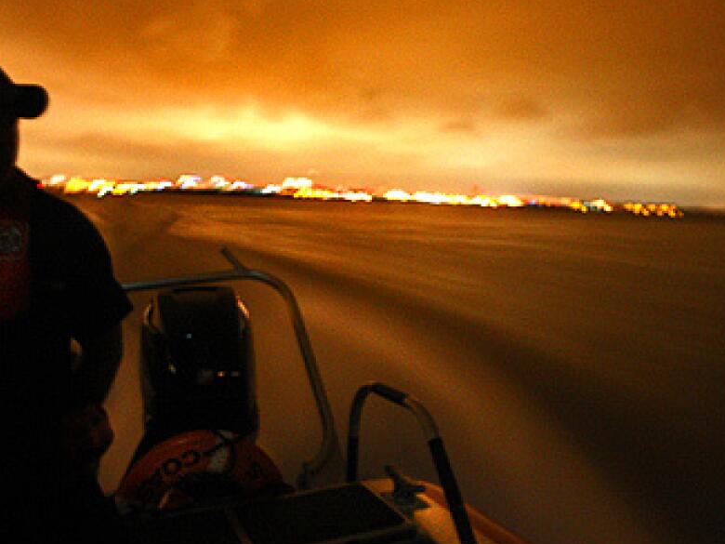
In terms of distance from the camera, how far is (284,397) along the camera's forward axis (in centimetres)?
576

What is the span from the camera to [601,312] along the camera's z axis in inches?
523

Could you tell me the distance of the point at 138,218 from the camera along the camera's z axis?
42.5 meters

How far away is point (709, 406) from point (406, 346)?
3593mm

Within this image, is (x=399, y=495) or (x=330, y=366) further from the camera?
(x=330, y=366)

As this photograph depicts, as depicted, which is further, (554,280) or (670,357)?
(554,280)

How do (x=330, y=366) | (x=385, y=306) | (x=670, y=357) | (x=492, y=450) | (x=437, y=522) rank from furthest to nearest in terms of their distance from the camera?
(x=385, y=306) → (x=670, y=357) → (x=330, y=366) → (x=492, y=450) → (x=437, y=522)

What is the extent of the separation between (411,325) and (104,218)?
128 feet

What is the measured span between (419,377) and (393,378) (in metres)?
0.33

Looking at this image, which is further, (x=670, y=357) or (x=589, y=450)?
(x=670, y=357)

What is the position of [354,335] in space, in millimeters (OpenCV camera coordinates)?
(-142, 948, 8844)

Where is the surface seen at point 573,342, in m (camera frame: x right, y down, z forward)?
(3.48, 1.17, 10.16)

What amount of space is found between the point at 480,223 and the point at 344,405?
69073 millimetres

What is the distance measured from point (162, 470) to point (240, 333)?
891mm

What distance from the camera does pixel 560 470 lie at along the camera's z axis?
478 cm

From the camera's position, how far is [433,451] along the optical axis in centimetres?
211

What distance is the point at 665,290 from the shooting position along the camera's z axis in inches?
699

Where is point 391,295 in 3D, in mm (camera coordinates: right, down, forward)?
(634, 527, 13536)

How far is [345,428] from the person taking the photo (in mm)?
5097

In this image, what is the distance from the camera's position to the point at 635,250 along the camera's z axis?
1396 inches

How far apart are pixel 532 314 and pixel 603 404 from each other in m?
5.80

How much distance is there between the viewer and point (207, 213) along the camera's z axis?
66797 millimetres

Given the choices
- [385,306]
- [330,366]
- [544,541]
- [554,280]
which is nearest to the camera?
[544,541]
